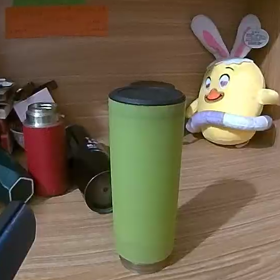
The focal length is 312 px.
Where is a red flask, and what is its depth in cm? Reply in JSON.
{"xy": [44, 153], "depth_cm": 39.7}
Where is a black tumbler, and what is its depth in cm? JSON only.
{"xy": [92, 168], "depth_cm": 38.9}
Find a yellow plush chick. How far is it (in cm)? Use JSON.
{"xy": [234, 102], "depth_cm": 57.6}
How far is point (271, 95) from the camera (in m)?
0.553
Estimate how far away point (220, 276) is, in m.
0.287
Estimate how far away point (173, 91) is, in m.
0.266
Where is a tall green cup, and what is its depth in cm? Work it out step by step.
Position in the image: (146, 178)
Endpoints: (110, 174), (180, 174)
Size in pixels = 180 - 110 = 70 px
Actual size ~ 6.1 cm
Distance = focal length * actual size / size in pixels = 312 * 6.1 / 70 = 27.2 cm
